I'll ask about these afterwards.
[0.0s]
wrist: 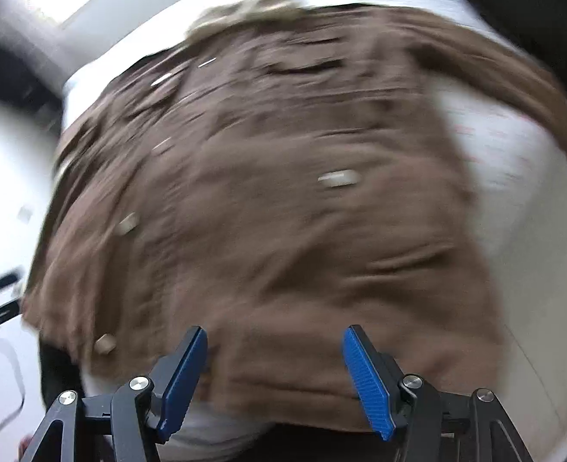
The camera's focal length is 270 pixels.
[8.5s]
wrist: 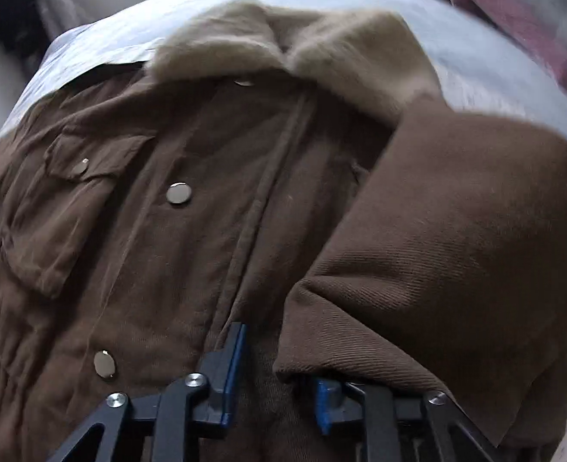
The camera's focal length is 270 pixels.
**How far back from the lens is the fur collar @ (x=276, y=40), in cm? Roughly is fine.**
19 cm

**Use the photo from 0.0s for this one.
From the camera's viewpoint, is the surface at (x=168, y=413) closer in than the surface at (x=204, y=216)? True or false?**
True

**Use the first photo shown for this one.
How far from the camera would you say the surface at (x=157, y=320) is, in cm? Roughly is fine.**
18 cm

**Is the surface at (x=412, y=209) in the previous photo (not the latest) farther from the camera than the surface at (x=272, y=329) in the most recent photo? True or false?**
True

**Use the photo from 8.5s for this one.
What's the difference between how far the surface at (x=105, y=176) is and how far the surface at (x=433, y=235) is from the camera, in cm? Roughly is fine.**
7 cm

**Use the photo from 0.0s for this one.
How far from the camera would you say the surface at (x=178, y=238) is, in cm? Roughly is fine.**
20 cm

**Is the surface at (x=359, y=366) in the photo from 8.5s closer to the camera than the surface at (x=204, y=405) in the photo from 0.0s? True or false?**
True

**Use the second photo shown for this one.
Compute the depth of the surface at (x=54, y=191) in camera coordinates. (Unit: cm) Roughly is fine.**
16 cm

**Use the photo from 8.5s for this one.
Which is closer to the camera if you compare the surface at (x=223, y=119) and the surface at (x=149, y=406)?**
The surface at (x=149, y=406)

